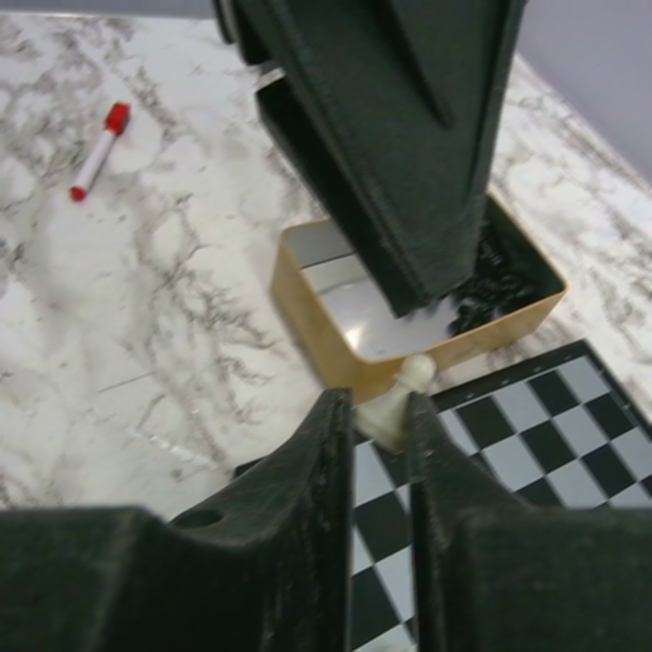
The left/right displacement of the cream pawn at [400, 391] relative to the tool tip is 5 mm right.
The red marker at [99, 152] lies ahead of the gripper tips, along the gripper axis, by 298 mm.
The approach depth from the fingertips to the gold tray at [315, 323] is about 160 mm.
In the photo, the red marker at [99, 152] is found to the left of the gripper.
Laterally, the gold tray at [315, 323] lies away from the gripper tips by 49 mm left.
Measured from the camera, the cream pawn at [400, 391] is 143 mm away.
